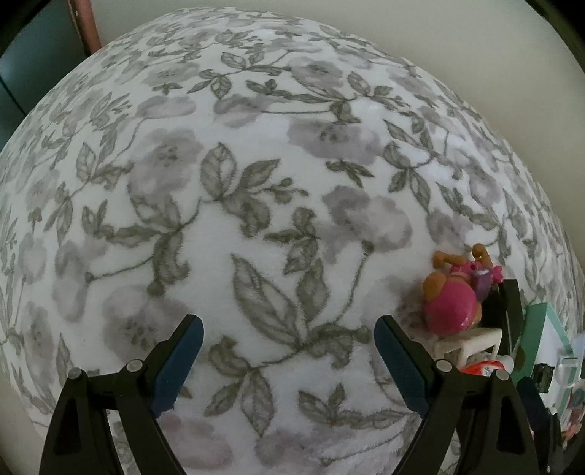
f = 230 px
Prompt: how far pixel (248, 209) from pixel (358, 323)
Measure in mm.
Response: 97mm

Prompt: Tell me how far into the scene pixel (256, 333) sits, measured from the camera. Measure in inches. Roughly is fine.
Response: 5in

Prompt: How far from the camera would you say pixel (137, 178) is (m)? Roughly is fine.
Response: 0.14m

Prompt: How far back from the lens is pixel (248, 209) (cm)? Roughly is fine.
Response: 14cm

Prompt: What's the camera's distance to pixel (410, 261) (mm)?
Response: 148mm

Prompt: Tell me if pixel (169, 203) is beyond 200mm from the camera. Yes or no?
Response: no

